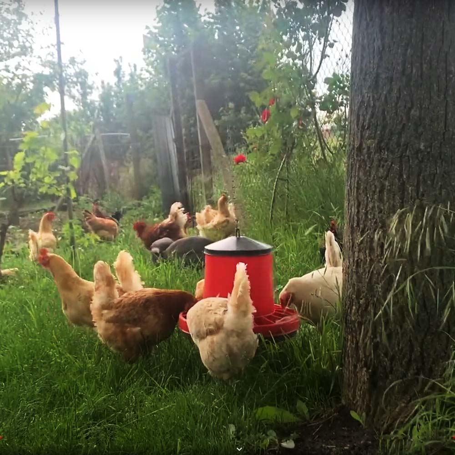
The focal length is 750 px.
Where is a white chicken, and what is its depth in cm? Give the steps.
Location: (225, 329)
Edges: (218, 377), (239, 262)
Size in pixels = √((239 − 218)² + (377 − 262)²) = 117 px
True size ≈ 37.0 cm
Depth = focal length × true size ÷ size in pixels = 750 × 37.0 ÷ 117 = 237.2 cm
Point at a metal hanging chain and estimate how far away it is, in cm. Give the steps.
Location: (230, 149)
Edges: (228, 126), (238, 238)
Size in pixels = √((238 − 228)² + (238 − 126)²) = 112 px
True size ≈ 46.2 cm
Depth = focal length × true size ÷ size in pixels = 750 × 46.2 ÷ 112 = 309.4 cm
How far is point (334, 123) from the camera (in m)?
2.928
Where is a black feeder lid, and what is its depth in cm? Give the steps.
Location: (237, 247)
Edges: (204, 249), (272, 247)
Size in pixels = √((272 − 204)² + (249 − 247)²) = 68 px
True size ≈ 23.3 cm
Depth = focal length × true size ÷ size in pixels = 750 × 23.3 ÷ 68 = 257.0 cm
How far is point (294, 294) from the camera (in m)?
2.681
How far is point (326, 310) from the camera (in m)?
2.659
